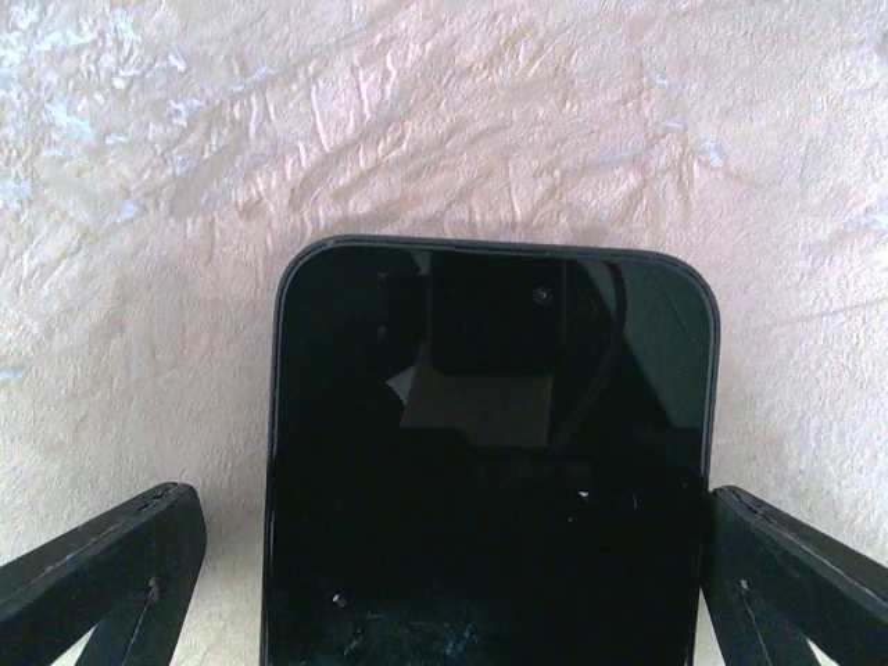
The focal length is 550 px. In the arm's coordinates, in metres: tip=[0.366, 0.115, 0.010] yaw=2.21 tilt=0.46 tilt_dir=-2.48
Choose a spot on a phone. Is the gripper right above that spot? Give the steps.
Phone: at (491, 429)
Where the gripper would land: (447, 519)
Error right in the image ≈ 0.007 m
Error up in the image ≈ 0.016 m
Image right, in the arm's axes = (cos(yaw), sin(yaw)) = (cos(2.21), sin(2.21)) = (-0.597, 0.803)
Image up, in the arm's axes = (-sin(yaw), cos(yaw)) = (-0.803, -0.597)
Move = error right × image right + error up × image up = 0.007 × (-0.597, 0.803) + 0.016 × (-0.803, -0.597) = (-0.017, -0.004) m
Target = tip + move = (0.366, 0.115) + (-0.017, -0.004) = (0.349, 0.111) m
Length of the move = √((-0.017)² + (-0.004)²) = 0.017 m
Lined up (within 0.02 m)? 0.017 < 0.02, so yes
